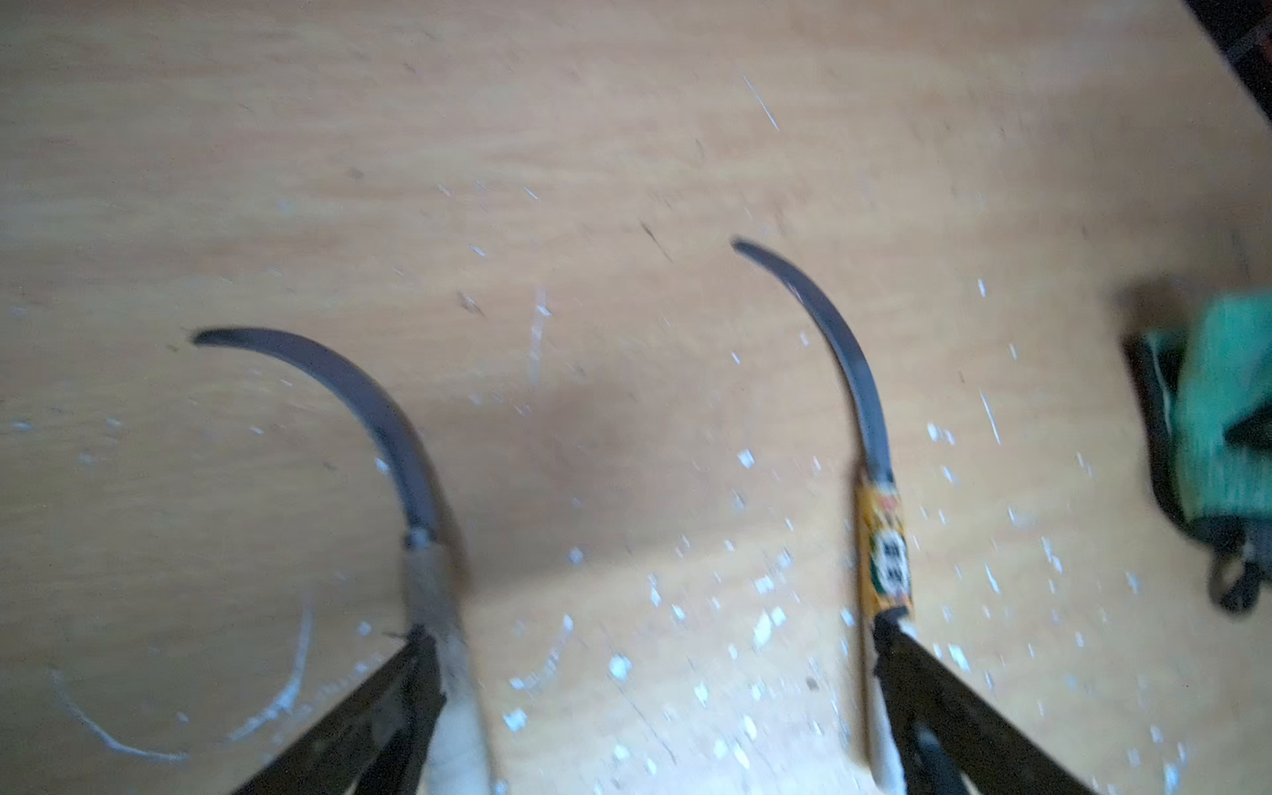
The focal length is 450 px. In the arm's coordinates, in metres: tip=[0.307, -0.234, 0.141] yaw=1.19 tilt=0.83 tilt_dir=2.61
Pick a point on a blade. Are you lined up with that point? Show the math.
Blade: at (828, 318)
Where the gripper would land if lowered straight down: (609, 611)
Error right in the picture ≈ 0.134 m
Error up in the picture ≈ 0.158 m
Picture right, in the arm's axes = (cos(yaw), sin(yaw)) = (cos(1.19), sin(1.19)) = (0.372, 0.928)
Picture up, in the arm's axes = (-sin(yaw), cos(yaw)) = (-0.928, 0.372)
Move = error right × picture right + error up × picture up = 0.134 × (0.372, 0.928) + 0.158 × (-0.928, 0.372) = (-0.097, 0.183) m
New position = tip + move = (0.307, -0.234) + (-0.097, 0.183) = (0.210, -0.051) m
Distance to move = √((-0.097)² + 0.183²) = 0.207 m
Lined up (within 0.02 m)? 0.207 ≥ 0.02, so no
